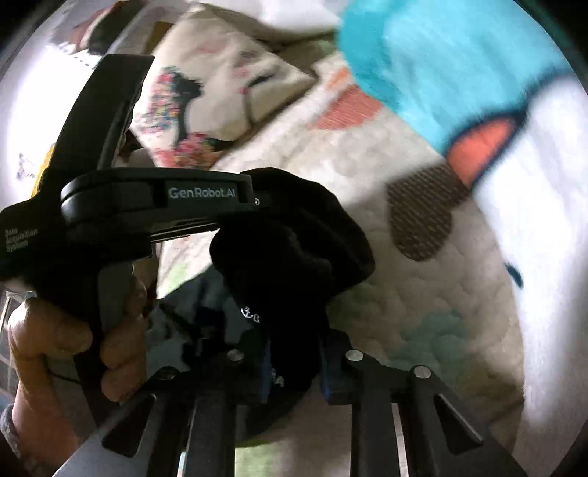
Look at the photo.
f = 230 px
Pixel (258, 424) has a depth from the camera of 14 cm.
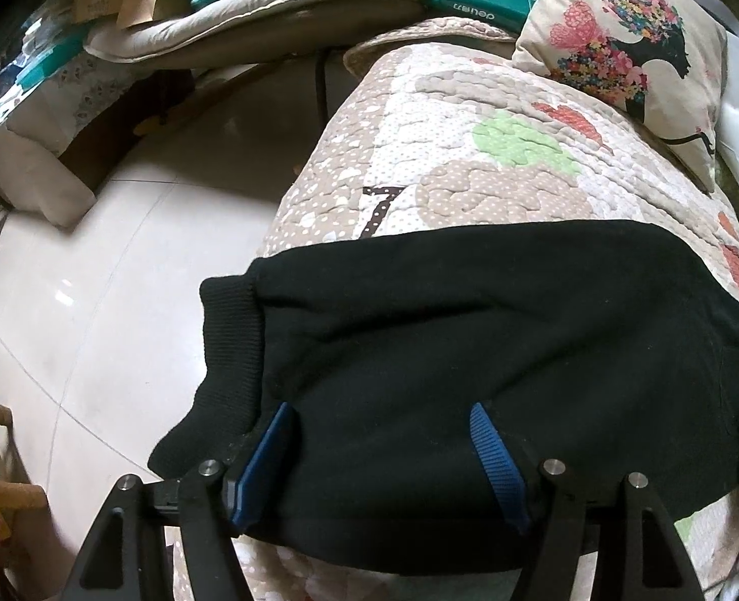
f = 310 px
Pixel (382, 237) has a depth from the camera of 14 cm.
